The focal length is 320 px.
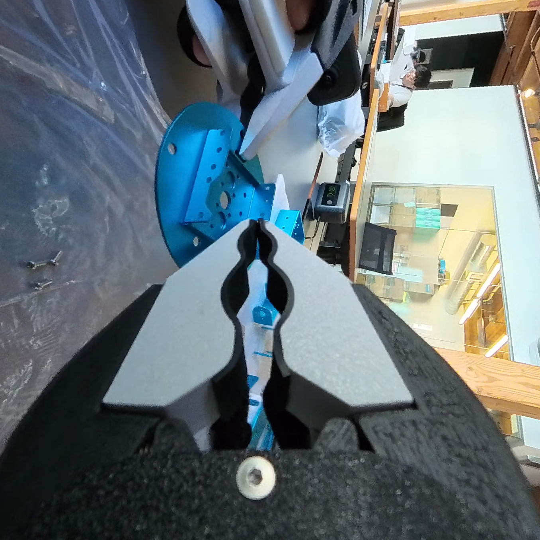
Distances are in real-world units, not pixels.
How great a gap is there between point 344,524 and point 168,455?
0.03m

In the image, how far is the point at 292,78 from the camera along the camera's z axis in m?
0.15

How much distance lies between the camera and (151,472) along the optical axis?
0.168 feet

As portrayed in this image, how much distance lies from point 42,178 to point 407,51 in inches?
130.34

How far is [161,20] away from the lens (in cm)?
17.4

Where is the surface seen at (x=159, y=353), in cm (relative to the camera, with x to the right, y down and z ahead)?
(-2.6, 1.9, 7.5)

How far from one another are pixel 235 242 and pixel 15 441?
7.7 cm

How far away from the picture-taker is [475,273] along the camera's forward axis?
4480 millimetres

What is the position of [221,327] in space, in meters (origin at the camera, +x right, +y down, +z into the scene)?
(-0.013, 0.014, 0.082)

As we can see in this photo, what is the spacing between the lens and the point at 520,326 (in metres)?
3.89

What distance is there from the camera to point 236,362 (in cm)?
7.3

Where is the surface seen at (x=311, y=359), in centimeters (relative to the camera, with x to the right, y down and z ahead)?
(0.9, 2.0, 7.5)

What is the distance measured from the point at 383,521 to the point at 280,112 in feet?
0.51

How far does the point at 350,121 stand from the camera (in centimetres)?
55.7

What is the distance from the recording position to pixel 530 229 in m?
4.51

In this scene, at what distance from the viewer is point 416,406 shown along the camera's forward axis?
0.216 feet
